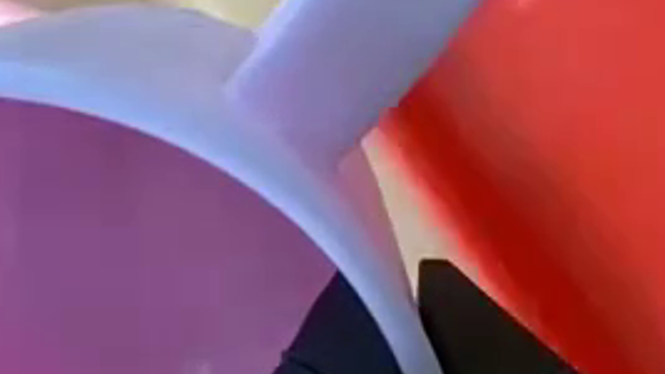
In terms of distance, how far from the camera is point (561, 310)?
0.842 feet

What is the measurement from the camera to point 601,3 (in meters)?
0.260

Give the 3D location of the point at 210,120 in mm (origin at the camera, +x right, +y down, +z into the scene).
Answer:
(-10, -6, 70)

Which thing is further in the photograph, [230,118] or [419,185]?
[419,185]

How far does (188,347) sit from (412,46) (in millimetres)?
80

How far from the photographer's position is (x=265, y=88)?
0.278 feet

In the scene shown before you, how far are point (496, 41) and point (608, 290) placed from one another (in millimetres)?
90

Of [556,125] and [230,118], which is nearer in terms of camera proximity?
[230,118]

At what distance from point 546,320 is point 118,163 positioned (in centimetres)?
16.4

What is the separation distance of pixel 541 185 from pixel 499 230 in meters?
0.021

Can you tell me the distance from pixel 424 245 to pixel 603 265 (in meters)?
0.059

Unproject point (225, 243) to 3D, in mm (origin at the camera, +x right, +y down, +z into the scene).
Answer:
(-18, 9, 138)

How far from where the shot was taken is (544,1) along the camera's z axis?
0.874 ft

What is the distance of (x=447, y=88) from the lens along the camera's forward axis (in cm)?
27.6

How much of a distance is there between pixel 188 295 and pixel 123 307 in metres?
0.012

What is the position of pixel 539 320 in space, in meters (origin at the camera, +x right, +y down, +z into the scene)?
(0.065, 0.042, 0.253)

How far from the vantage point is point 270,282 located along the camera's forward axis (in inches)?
5.44

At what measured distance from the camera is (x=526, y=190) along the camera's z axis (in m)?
0.266

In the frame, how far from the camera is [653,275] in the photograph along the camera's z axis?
0.832ft

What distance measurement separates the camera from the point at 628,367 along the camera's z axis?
0.836 feet

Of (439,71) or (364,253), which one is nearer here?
(364,253)
